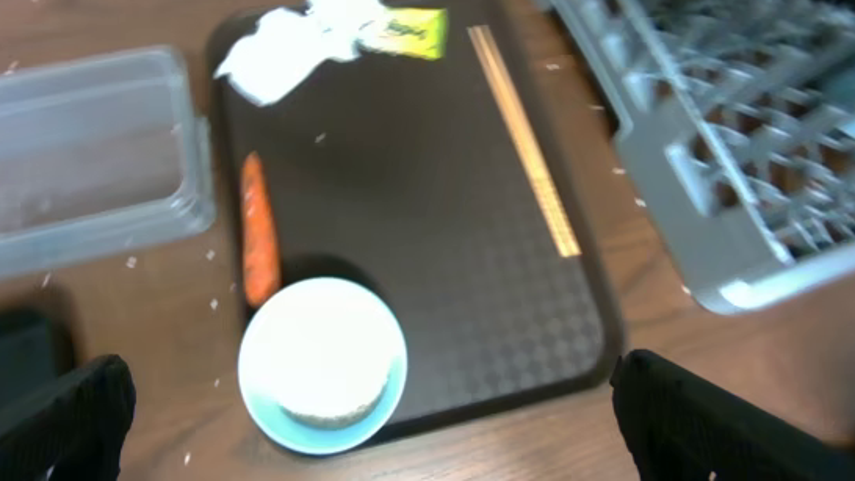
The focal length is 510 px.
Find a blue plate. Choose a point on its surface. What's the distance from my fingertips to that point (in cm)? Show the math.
Where the fingertips would meet: pixel (369, 379), depth ≈ 9.5 cm
Blue plate: pixel (313, 441), depth ≈ 36.4 cm
Forward = object depth - fingertip depth = 36.4 - 9.5 = 26.9 cm
Right of the fingertips ≈ -4.3 cm
Down from the fingertips ≈ 14.0 cm
Straight-line distance = √(forward² + right² + down²) = √(26.9² + (-4.3)² + 14.0²) = 30.6 cm
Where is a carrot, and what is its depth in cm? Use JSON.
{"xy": [262, 256], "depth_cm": 40.4}
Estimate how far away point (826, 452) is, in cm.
6.0
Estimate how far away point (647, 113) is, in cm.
41.5
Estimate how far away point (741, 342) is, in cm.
41.5
